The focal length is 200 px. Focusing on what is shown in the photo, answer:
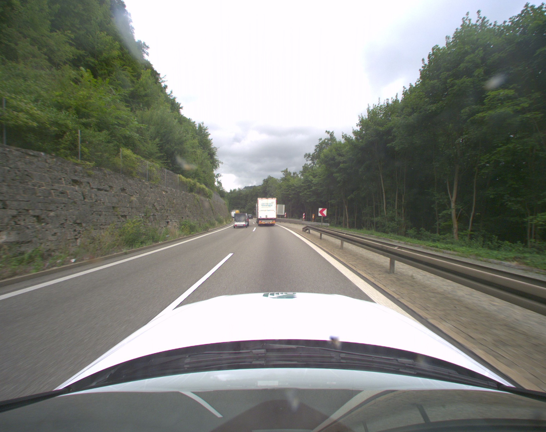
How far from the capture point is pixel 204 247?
33.7 ft

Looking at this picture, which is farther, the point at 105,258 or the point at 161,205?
the point at 161,205

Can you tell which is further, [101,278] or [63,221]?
[63,221]

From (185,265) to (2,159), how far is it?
619 centimetres

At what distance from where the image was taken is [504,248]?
11.0 m

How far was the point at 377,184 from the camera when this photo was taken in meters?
25.7

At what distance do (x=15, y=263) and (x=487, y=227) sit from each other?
22.7 meters

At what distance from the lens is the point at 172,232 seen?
14.6 metres

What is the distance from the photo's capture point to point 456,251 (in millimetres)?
11006

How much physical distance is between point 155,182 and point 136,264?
34.3ft

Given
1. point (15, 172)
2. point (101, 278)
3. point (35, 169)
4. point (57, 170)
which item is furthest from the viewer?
point (57, 170)

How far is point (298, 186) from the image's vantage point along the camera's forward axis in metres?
47.2

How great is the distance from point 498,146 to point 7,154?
21.4 meters

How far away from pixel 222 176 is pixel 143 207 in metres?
69.0

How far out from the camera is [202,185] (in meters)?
27.1

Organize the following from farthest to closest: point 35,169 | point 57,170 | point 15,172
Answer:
point 57,170 → point 35,169 → point 15,172

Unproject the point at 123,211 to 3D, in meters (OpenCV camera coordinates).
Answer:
(-7.88, -0.18, 10.53)

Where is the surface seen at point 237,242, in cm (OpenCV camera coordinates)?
(-226, 157, 1161)

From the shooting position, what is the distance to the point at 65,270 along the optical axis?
6.06 m

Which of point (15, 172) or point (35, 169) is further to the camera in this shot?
point (35, 169)

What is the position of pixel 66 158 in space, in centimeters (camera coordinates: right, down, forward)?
(-890, -236, 865)

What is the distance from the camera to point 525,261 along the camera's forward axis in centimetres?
808

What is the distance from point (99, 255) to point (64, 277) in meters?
2.71
